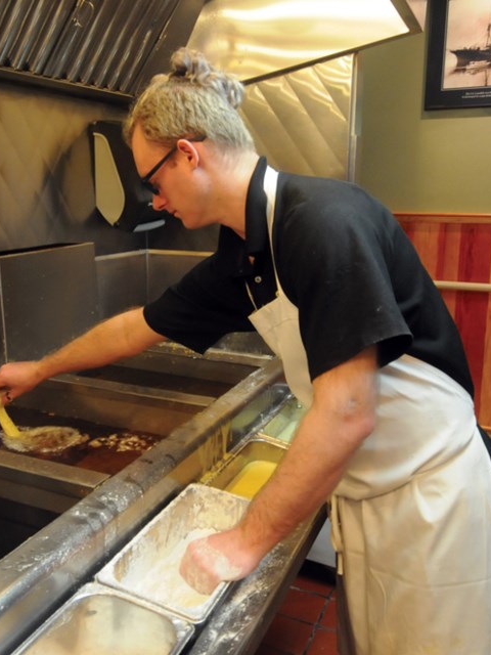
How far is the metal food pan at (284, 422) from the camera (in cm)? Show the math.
Edges: (298, 400), (271, 439)
Real size ≈ 15.1 cm
Apparent size = √((298 − 271)² + (439 − 400)²) = 47 px
Focal length ≈ 630 px
Depth = focal length × real size ÷ apparent size = 630 × 15.1 ÷ 47 = 202.4 cm
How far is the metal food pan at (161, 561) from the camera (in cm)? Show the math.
Edges: (204, 484), (153, 605)
Real size ≈ 25.9 cm
Apparent size = √((204 − 153)² + (605 − 484)²) = 131 px
Depth = focal length × real size ÷ apparent size = 630 × 25.9 ÷ 131 = 124.6 cm
